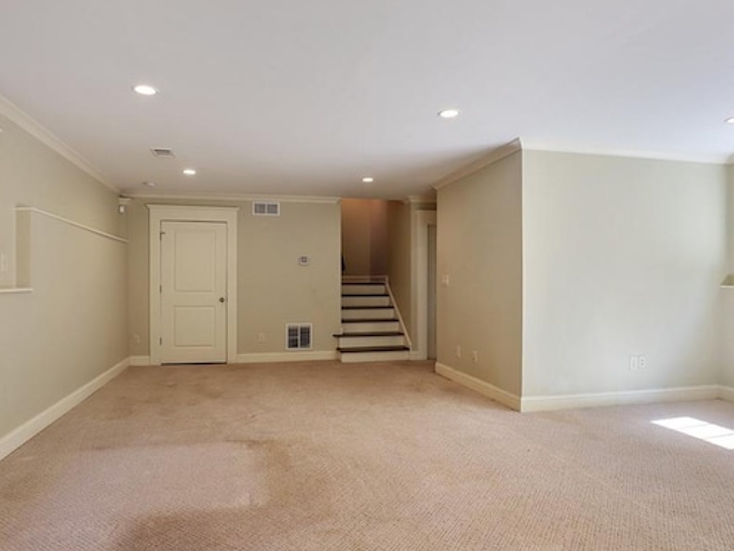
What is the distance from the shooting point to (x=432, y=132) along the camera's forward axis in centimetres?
362

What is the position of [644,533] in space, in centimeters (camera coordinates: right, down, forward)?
(122, 114, 207)

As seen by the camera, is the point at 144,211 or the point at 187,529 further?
the point at 144,211

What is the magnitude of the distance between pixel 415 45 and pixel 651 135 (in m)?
2.59

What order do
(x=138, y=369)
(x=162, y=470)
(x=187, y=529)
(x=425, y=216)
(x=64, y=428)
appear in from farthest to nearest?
(x=425, y=216)
(x=138, y=369)
(x=64, y=428)
(x=162, y=470)
(x=187, y=529)

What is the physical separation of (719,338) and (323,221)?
15.3 ft

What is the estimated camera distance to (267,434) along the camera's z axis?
129 inches

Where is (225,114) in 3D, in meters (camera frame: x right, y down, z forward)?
(-0.99, -1.11, 3.14)

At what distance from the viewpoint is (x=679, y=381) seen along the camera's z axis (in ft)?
14.9

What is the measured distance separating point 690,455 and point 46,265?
4.73m

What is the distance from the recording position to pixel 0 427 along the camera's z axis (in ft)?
8.91

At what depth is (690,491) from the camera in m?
2.52

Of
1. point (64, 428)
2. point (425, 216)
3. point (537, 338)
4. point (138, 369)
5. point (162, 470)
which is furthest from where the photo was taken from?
point (425, 216)

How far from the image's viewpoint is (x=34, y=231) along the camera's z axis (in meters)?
3.14

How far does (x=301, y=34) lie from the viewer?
214 cm

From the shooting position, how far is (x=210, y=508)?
2.18 metres

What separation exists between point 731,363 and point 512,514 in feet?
12.0

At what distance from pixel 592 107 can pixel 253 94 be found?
7.34 ft

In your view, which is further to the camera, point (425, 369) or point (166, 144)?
point (425, 369)

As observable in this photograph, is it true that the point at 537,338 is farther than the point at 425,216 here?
No

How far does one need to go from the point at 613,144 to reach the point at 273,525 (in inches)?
157

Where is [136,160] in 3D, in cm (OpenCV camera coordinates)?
(-221, -110, 428)

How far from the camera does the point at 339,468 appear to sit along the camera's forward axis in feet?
8.80
